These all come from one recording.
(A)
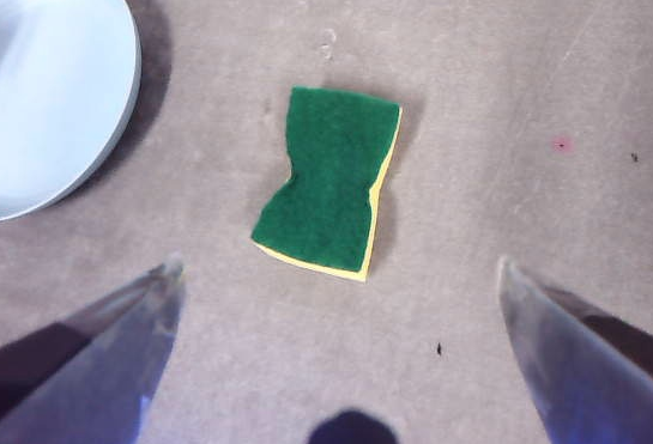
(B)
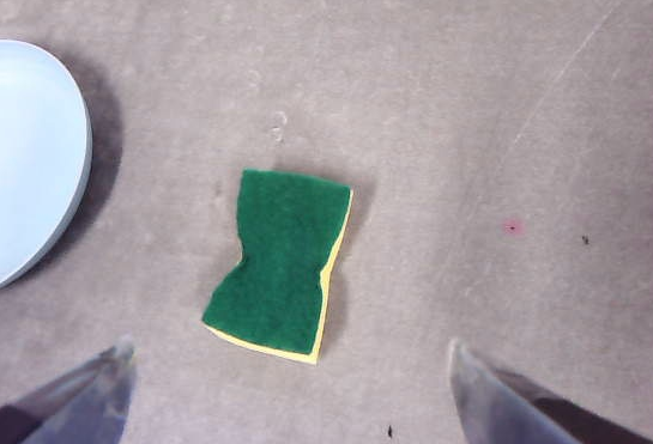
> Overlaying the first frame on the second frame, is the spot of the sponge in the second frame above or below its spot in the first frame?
Below.
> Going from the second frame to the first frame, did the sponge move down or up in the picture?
Up.
